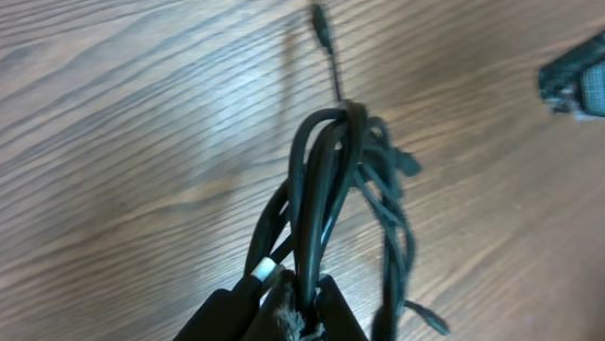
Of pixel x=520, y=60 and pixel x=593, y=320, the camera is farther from pixel x=593, y=320.
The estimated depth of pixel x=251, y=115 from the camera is 0.263m.
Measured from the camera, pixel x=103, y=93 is 0.234m away.
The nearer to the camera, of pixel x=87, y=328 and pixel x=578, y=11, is pixel x=87, y=328.
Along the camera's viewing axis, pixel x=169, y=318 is 0.259m out.
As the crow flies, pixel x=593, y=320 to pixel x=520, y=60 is 0.307m.
